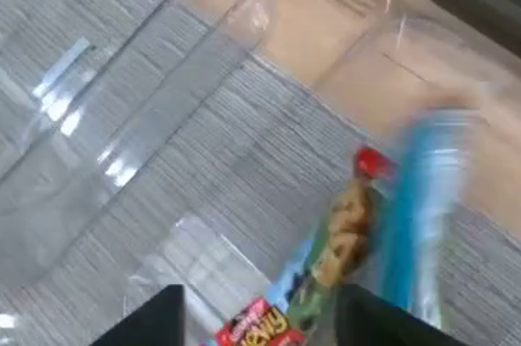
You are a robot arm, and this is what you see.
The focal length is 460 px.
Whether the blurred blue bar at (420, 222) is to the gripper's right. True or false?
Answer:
True.
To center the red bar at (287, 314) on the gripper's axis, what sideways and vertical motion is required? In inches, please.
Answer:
Right: 1 in / down: 2 in.
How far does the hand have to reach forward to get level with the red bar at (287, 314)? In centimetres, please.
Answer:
9 cm.
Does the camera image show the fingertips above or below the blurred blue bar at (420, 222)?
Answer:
Below.
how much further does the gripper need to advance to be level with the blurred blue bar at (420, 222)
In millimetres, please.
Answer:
100 mm.
